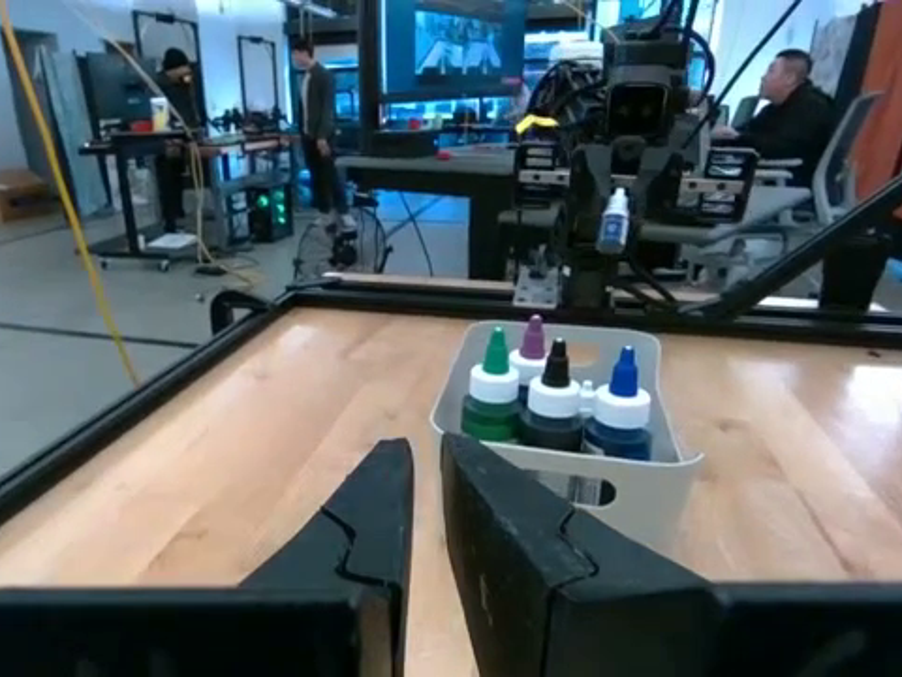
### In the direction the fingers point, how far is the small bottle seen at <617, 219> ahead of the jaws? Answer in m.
0.344 m

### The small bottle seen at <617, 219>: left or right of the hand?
Right

